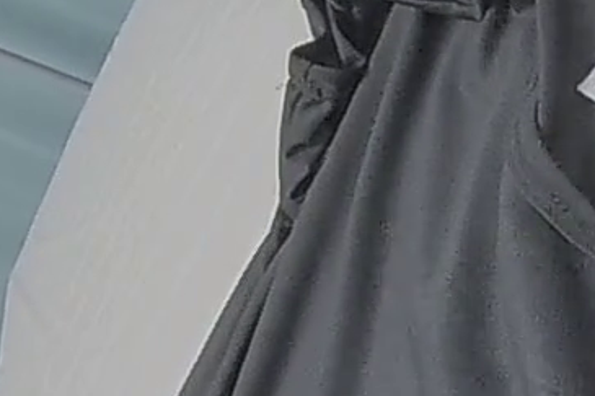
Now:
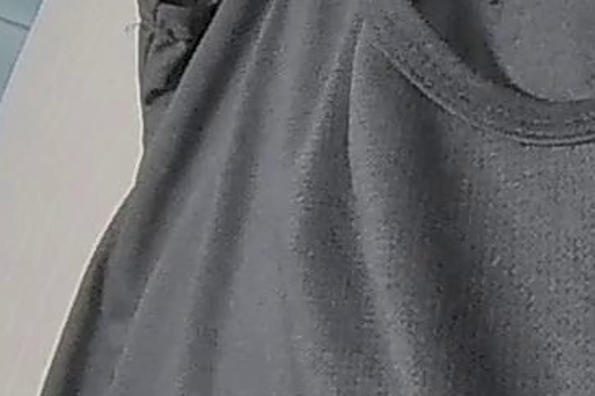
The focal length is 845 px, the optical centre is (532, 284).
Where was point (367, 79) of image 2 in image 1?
[514, 219]
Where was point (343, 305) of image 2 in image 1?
out of view
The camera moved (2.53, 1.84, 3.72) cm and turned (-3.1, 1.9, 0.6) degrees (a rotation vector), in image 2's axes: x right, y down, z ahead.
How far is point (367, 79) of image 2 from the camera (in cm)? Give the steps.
Match in image 1: (514, 219)
Lens distortion: small
Without the rotation = (514, 219) rotated by (3.1, -1.9, -0.6) degrees = (485, 173)
Disparity in x = 485 − 367 = 118 px
Pixels from centre = 485 − 532 = -47 px
Depth = (focal length × move right − pixels from centre × move ahead) / disparity = (845 × 2.53 − (-47) × 3.72) / 118 = (2137.85 − (-174.84)) / 118 = 2312.69 / 118 = 19.6 cm
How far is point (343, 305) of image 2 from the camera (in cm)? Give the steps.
Match in image 1: out of view, so can't triangulate
Depth by eye ≈ 20.4 cm
